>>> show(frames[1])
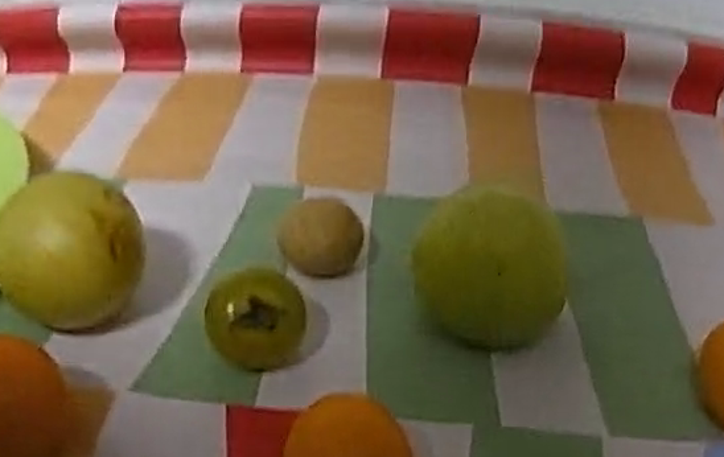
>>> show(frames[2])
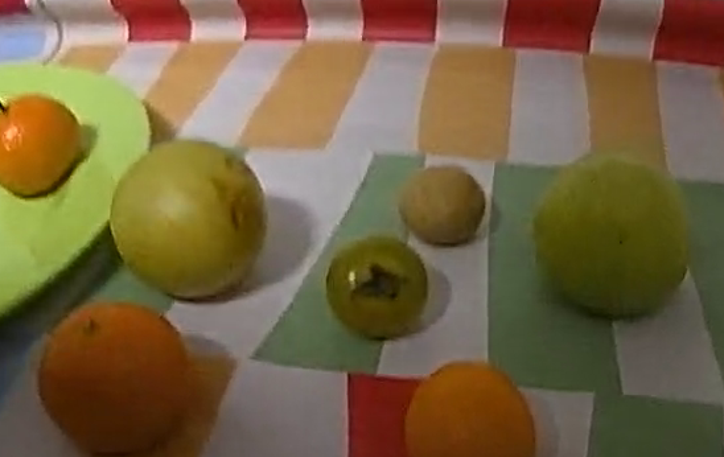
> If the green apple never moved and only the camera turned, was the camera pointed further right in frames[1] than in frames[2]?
yes
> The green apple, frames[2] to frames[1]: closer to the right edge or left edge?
left edge
